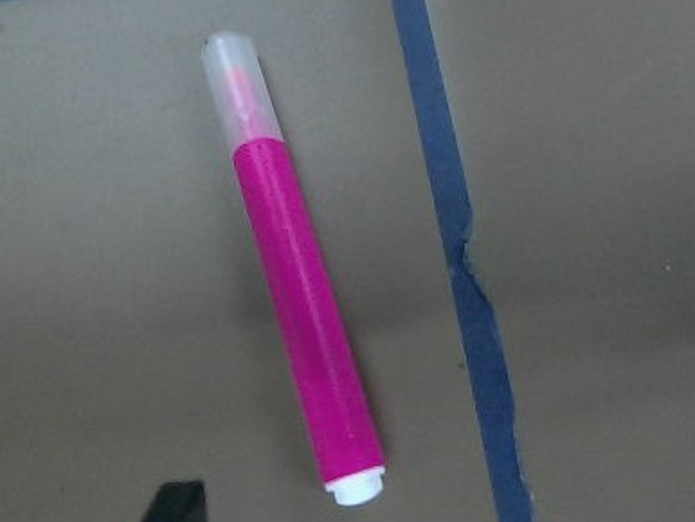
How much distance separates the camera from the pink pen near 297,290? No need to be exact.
About 21 cm.

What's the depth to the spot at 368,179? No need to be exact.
About 23 cm.

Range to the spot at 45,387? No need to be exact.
About 22 cm.

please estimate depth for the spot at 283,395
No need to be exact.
About 22 cm.

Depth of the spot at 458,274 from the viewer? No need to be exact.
About 22 cm.

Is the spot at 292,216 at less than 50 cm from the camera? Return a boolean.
True

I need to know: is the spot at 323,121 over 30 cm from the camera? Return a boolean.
False

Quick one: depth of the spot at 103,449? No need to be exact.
About 22 cm.

